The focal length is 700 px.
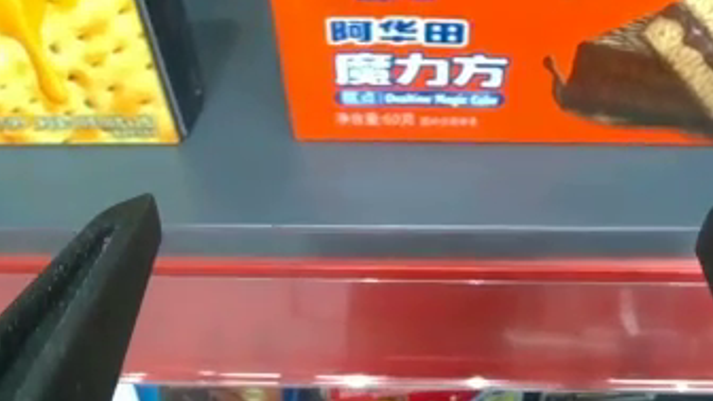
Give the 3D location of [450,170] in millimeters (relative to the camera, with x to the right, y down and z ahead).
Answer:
(33, -10, 248)

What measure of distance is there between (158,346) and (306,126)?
9.5 cm

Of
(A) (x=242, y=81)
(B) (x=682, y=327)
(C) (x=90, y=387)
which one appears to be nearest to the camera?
(C) (x=90, y=387)

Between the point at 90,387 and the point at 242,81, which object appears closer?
the point at 90,387

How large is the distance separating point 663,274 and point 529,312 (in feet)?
0.146

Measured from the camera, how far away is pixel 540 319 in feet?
0.689

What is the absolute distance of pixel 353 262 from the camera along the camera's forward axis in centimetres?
22.6

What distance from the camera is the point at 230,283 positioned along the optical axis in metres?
0.223

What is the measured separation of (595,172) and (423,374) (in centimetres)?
9.9

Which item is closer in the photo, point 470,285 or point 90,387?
point 90,387

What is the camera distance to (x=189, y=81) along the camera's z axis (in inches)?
10.52

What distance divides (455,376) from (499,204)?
0.212 ft

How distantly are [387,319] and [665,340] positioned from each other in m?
0.083

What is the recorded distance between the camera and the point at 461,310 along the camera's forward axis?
0.700 ft

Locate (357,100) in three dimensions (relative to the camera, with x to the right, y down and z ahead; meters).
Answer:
(0.001, -0.035, 0.250)

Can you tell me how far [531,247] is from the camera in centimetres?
22.6

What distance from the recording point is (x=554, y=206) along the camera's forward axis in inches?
9.24

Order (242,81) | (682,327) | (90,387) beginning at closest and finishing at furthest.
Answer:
1. (90,387)
2. (682,327)
3. (242,81)

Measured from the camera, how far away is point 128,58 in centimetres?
24.0

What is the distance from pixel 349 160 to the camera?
254 millimetres

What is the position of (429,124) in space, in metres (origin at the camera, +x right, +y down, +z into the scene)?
(0.027, -0.027, 0.255)

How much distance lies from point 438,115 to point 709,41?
0.091 m
